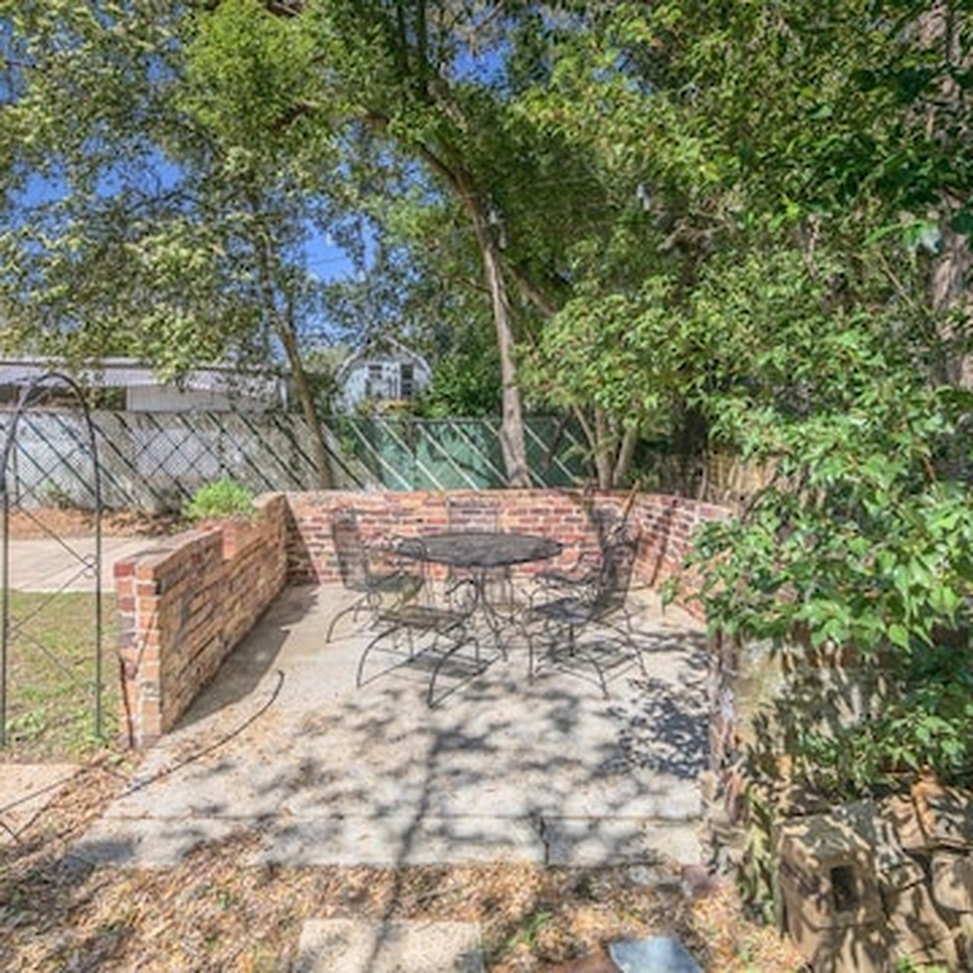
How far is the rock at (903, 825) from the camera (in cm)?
220.1
